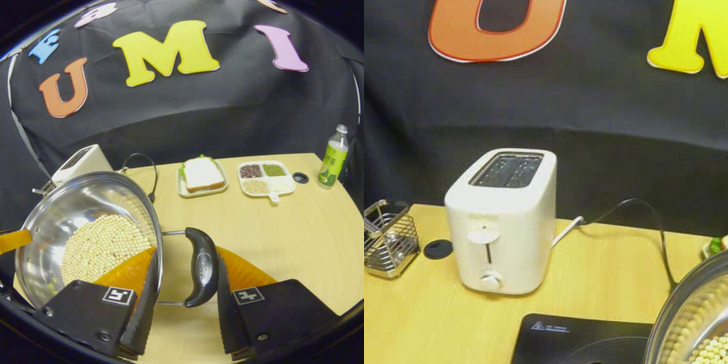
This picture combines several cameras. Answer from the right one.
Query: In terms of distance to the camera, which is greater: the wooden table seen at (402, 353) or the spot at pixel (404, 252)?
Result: The spot at pixel (404, 252).
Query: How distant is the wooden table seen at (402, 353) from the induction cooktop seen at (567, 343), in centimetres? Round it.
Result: 20 cm.
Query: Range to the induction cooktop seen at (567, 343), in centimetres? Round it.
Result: 26 cm.
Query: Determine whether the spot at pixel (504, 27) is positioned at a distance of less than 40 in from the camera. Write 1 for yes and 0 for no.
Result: 1
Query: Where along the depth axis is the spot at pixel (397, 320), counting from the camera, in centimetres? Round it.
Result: 33 cm.
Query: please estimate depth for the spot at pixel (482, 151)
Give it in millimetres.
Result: 669 mm.
